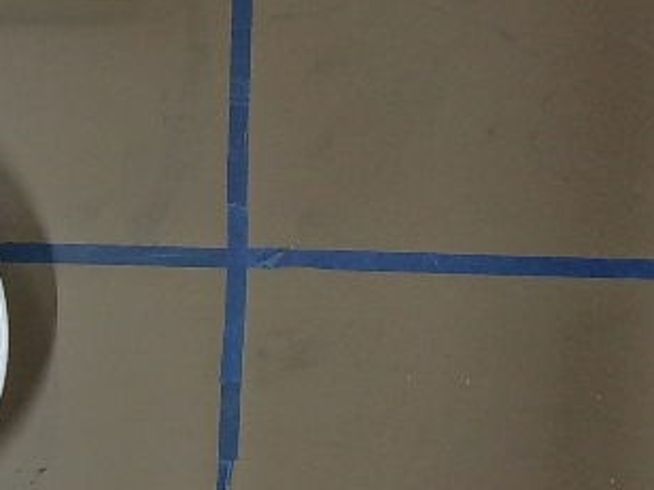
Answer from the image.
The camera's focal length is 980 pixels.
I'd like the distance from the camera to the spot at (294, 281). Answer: It's 49.5 centimeters away.
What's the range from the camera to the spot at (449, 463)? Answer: About 51.3 centimeters from the camera.
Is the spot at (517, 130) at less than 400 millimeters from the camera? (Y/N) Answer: N
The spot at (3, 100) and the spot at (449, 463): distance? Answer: Looks like 29.0 centimeters.
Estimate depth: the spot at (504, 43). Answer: Its depth is about 49.3 centimeters.
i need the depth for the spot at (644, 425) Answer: Looks like 52.2 centimeters.
